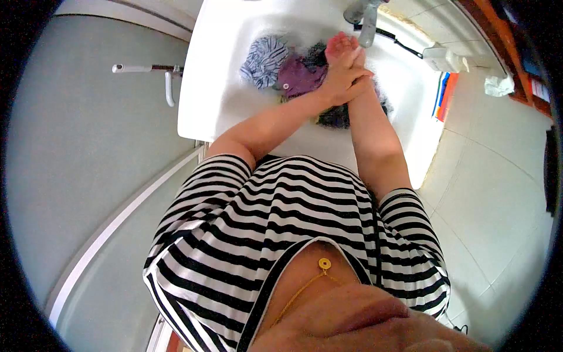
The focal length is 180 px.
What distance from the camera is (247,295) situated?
125mm

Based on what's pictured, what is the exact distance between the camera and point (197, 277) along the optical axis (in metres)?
0.125

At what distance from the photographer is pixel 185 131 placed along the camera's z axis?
0.438 metres

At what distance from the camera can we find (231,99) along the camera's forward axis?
18.24 inches

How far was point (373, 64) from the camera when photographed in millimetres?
444

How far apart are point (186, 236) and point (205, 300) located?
63 millimetres

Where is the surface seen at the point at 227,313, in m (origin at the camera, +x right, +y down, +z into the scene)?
(-0.046, 0.120, 0.112)

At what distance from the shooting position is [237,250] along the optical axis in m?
0.158

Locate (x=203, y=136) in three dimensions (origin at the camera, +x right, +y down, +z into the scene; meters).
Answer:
(-0.212, -0.095, 0.448)

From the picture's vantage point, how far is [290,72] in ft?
1.445

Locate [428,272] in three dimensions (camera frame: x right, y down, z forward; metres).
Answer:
(0.166, 0.115, 0.129)

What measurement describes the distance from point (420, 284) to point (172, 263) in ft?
0.835

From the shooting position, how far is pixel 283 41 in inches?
15.81

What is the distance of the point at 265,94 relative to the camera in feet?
1.598
